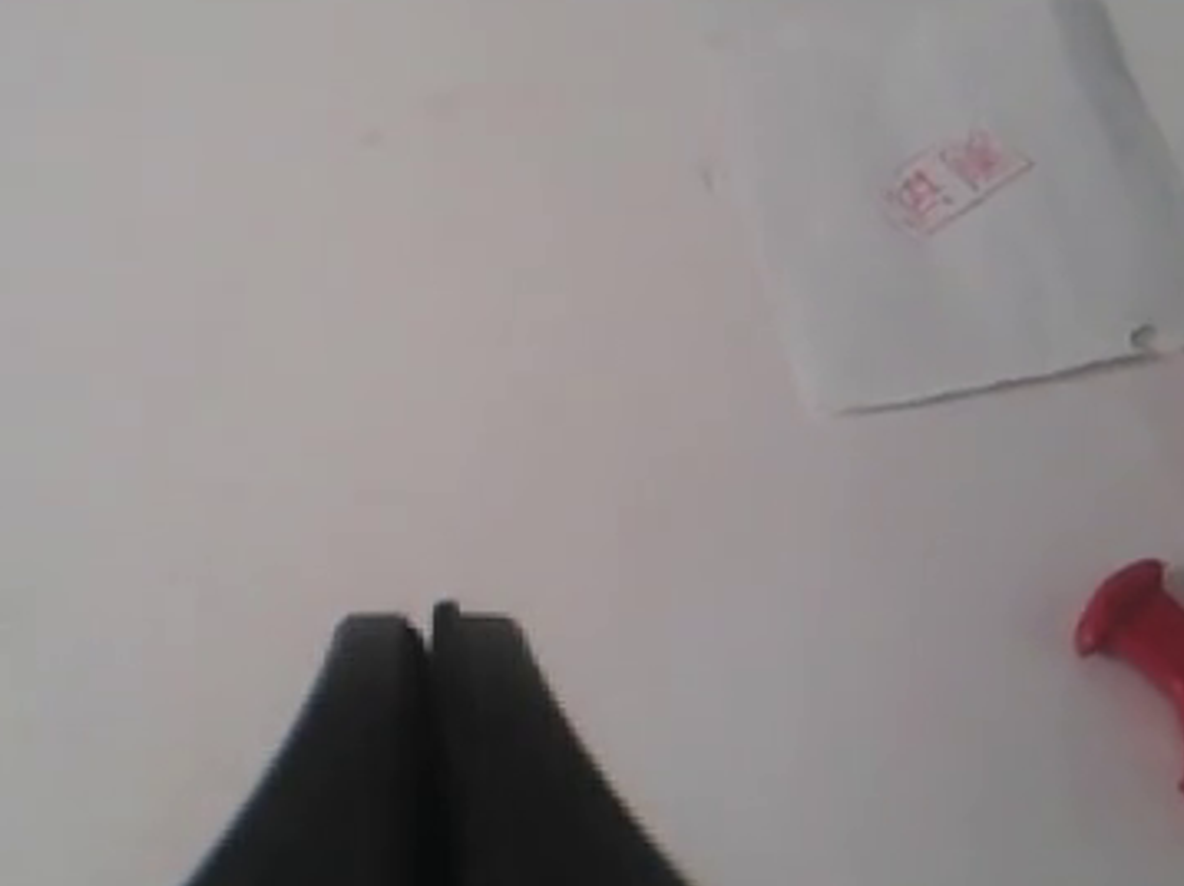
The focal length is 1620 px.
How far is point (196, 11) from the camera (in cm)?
46.0
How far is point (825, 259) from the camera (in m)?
0.416
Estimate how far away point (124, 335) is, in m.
0.405
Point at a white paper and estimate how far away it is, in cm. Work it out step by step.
Location: (970, 193)
Edge pixels: (759, 228), (1170, 156)
Span in pixels = √((1170 − 759)² + (228 − 156)²) = 417 px
True span ≈ 11.1 cm
Distance = focal length × true span ÷ span in pixels = 1620 × 11.1 ÷ 417 = 43.1 cm
